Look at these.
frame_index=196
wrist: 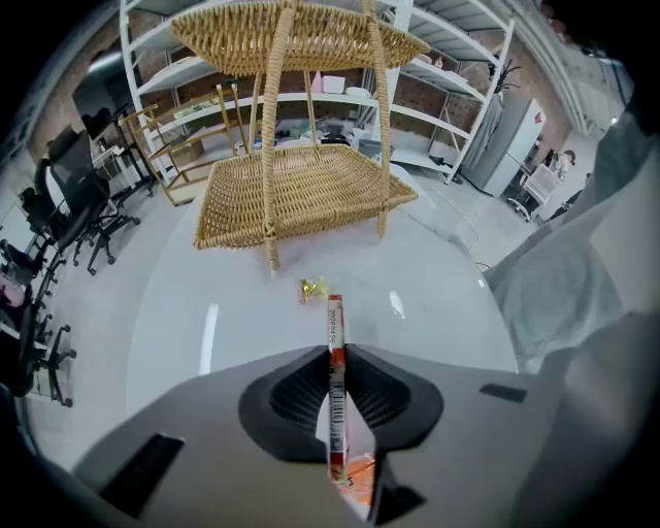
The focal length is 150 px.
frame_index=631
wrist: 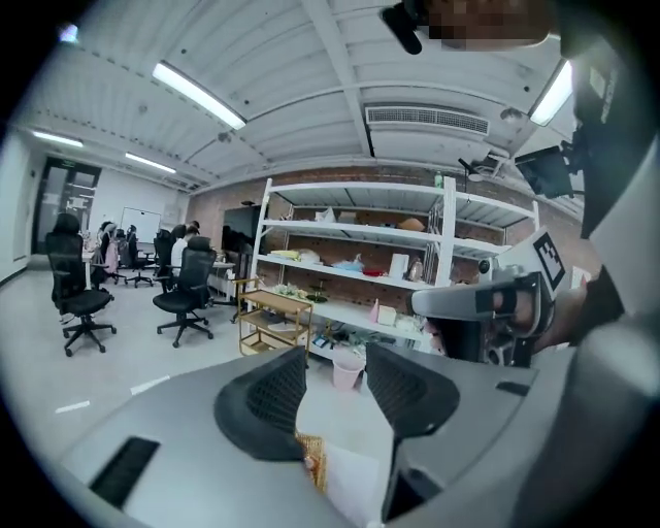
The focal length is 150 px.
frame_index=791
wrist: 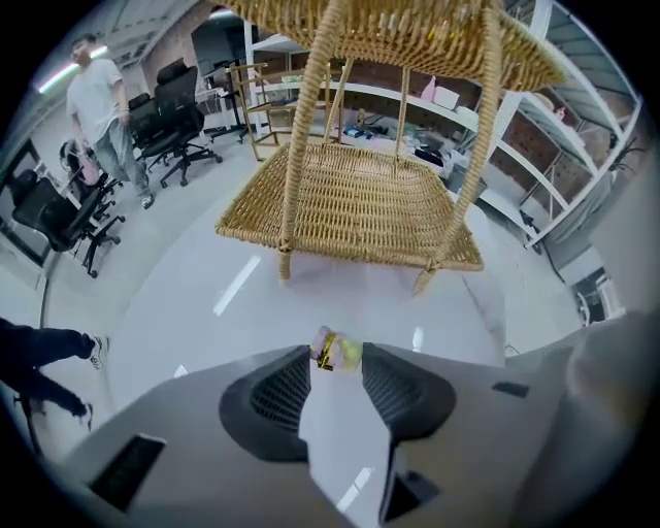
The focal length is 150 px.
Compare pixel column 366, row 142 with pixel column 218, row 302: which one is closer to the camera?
Going with pixel column 218, row 302.

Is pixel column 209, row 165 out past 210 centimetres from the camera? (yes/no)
no

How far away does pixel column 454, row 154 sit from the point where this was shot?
Approximately 78.9 centimetres.

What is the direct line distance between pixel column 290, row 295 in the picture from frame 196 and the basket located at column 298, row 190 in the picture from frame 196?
About 16.1 centimetres.

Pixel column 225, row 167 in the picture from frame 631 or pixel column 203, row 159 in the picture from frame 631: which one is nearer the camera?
pixel column 203, row 159 in the picture from frame 631

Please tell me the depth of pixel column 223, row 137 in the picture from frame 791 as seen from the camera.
Depth: 155.4 centimetres.

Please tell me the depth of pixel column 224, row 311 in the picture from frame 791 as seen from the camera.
Its depth is about 15.0 centimetres.

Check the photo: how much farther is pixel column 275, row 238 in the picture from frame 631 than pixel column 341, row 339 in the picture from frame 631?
73.0 centimetres, approximately.

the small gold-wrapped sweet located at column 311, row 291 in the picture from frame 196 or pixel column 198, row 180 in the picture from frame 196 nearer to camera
Pretty sure it's the small gold-wrapped sweet located at column 311, row 291 in the picture from frame 196.

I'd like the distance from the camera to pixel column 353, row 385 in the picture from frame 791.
Roughly 12.7 centimetres from the viewpoint.

